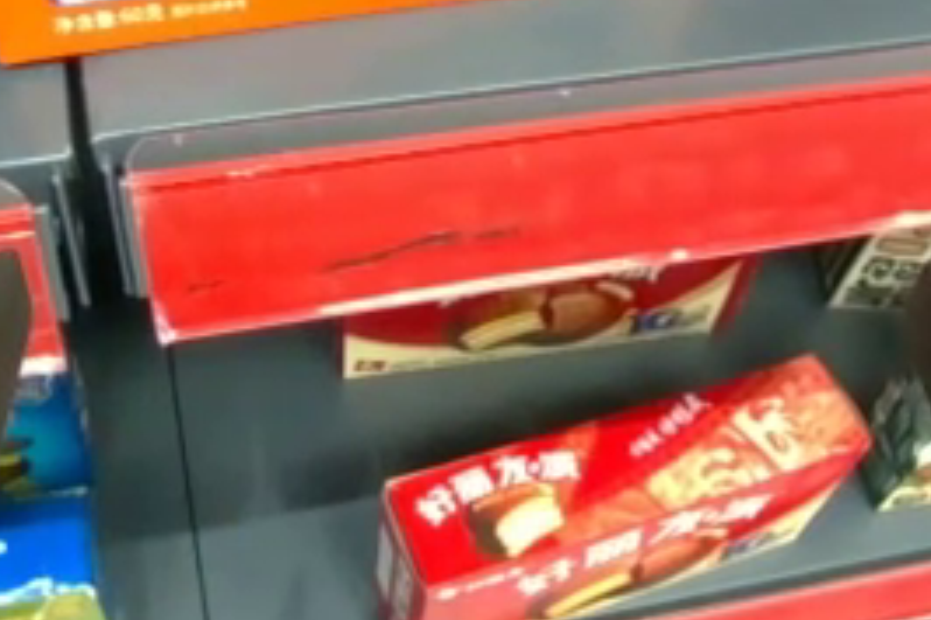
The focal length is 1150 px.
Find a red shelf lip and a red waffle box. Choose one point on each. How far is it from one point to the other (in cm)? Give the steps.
Red shelf lip: at (302, 236), depth ~ 25.9 cm
Red waffle box: at (582, 516), depth ~ 53.5 cm
Difference in the image plane ~ 15.5 cm
Depth difference = 53.5 - 25.9 = 27.6 cm
Distance = sqrt(difference in the image plane**2 + depth difference**2) = sqrt(15.5**2 + 27.6**2) = 31.7 cm
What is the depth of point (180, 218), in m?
0.251
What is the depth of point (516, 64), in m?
0.266
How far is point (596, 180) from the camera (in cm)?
26.8
